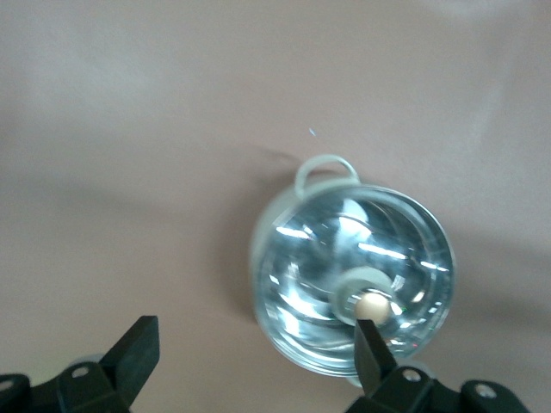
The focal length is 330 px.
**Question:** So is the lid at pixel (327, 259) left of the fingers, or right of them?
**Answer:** right

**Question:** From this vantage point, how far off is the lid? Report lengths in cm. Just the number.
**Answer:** 49.8

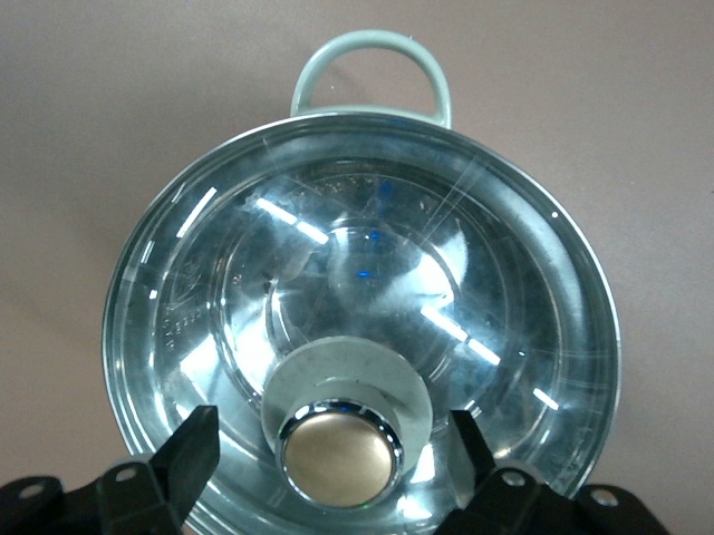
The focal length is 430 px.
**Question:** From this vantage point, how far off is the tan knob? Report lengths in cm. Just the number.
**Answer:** 14.9

